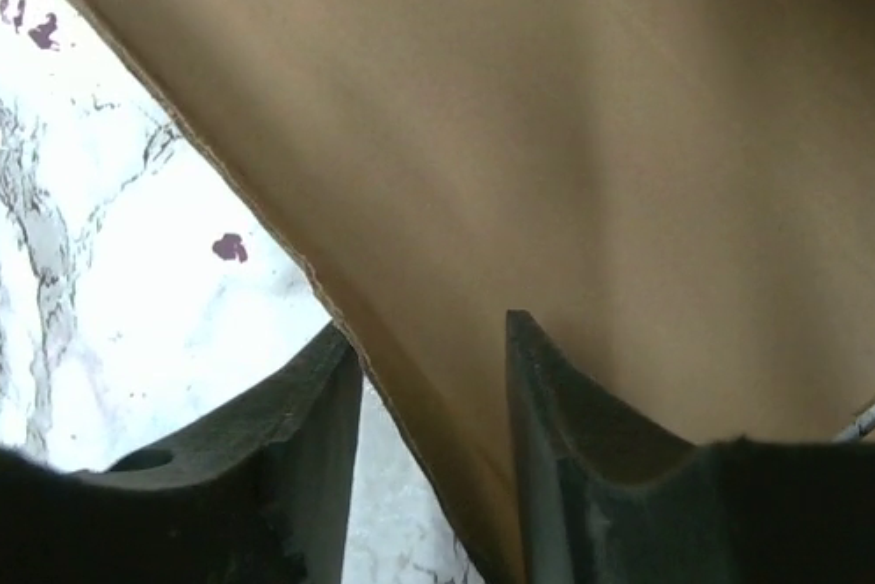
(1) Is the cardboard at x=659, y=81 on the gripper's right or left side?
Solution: right
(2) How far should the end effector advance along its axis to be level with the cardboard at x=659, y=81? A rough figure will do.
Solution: 4 centimetres
